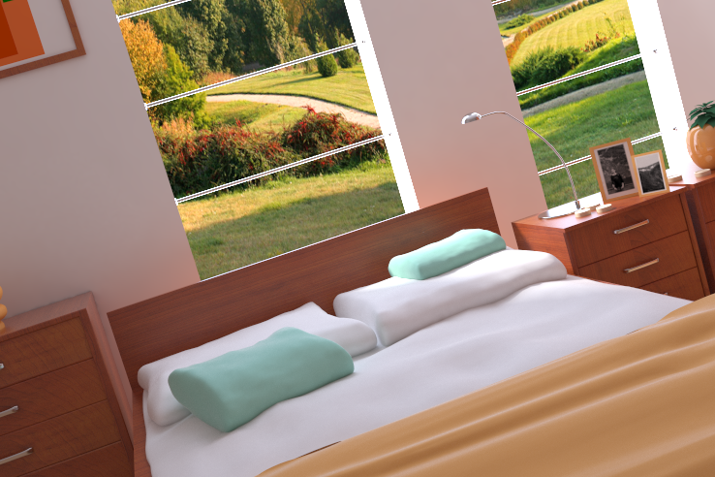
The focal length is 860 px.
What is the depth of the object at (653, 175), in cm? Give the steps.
Edges: (647, 152), (655, 194)
Physical size ≈ 13.8 cm
Apparent size = √((655 - 647)² + (194 - 152)²) = 43 px
Distance = focal length × physical size / apparent size = 860 × 13.8 / 43 = 276.0 cm
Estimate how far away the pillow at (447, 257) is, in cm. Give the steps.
Edges: (391, 276), (497, 234)
Physical size ≈ 38.1 cm
Apparent size = √((497 - 391)² + (276 - 234)²) = 114 px
Distance = focal length × physical size / apparent size = 860 × 38.1 / 114 = 287.4 cm
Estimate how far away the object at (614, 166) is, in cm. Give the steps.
Edges: (611, 142), (625, 197)
Physical size ≈ 19.1 cm
Apparent size = √((625 - 611)² + (197 - 142)²) = 57 px
Distance = focal length × physical size / apparent size = 860 × 19.1 / 57 = 288.2 cm
